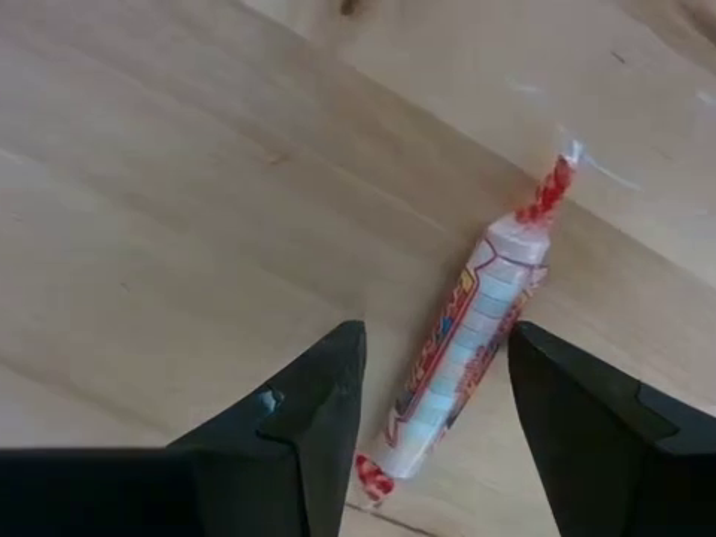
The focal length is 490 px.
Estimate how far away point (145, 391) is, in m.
0.109
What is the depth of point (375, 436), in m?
0.119
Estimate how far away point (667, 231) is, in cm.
10.4
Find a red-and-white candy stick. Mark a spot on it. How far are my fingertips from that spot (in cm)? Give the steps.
Where the fingertips would meet: at (448, 349), depth: about 10.9 cm
Red-and-white candy stick: at (466, 351), depth: about 10.2 cm
Ahead = object depth - fingertip depth = 10.2 - 10.9 = -0.7 cm
Right of the fingertips: about 0.3 cm
Down from the fingertips: about -0.1 cm
Straight-line distance = sqrt(ahead^2 + right^2 + down^2) = sqrt((-0.7)^2 + 0.3^2 + (-0.1)^2) = 0.8 cm
